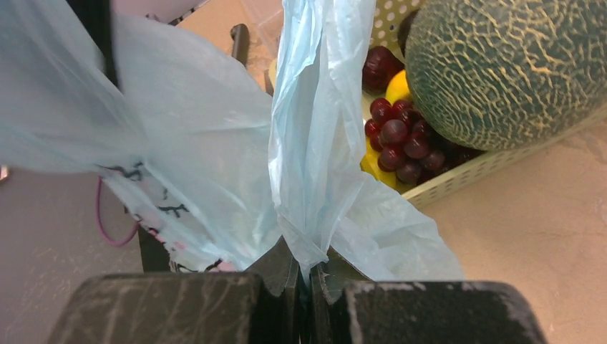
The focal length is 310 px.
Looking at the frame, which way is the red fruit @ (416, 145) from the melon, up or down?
down

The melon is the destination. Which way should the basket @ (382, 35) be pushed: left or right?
right

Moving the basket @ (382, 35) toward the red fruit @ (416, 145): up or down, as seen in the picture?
down

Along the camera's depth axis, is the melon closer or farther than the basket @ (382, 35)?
closer

